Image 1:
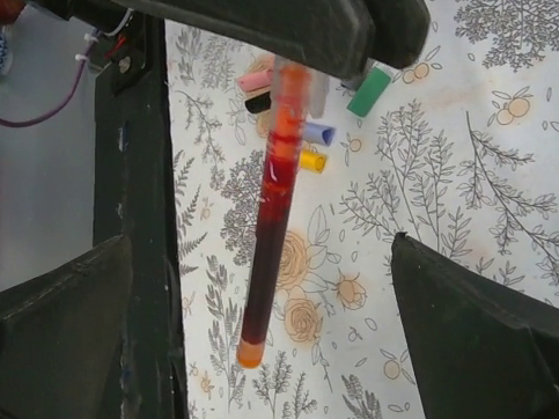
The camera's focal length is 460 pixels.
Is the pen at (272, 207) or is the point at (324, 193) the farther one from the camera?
the point at (324, 193)
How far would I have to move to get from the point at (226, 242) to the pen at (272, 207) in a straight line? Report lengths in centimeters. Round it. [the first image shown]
22 centimeters
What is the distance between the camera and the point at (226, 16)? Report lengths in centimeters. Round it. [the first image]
11 centimeters
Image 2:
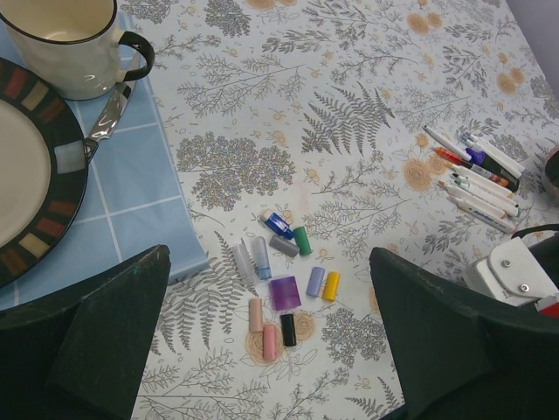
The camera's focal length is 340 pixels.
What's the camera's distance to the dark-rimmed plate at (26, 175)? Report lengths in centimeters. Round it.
30 centimeters
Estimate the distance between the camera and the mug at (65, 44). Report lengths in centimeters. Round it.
27 centimeters
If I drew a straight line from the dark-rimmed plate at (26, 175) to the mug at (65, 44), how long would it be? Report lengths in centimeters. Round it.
12 centimeters
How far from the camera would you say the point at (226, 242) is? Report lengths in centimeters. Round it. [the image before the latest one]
35 centimeters
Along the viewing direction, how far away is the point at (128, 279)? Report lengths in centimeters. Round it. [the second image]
11 centimeters
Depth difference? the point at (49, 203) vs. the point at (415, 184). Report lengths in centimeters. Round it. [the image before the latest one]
31 centimeters
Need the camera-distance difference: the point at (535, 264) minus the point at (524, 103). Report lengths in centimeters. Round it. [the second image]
-29 centimeters
